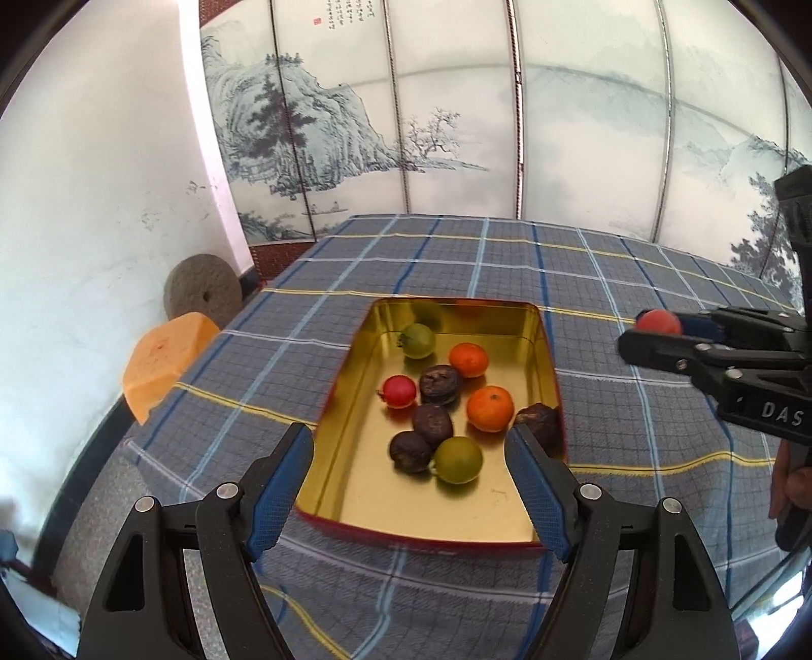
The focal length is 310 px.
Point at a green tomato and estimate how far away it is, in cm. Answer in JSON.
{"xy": [418, 342], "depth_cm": 30.7}
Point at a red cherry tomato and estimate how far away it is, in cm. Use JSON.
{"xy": [399, 390], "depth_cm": 26.5}
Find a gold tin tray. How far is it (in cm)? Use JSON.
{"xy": [353, 493], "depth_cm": 22.1}
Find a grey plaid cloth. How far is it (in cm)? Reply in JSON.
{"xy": [644, 436], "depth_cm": 21.8}
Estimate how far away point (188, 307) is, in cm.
126.1
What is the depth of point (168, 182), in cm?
104.4
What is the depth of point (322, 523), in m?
0.16
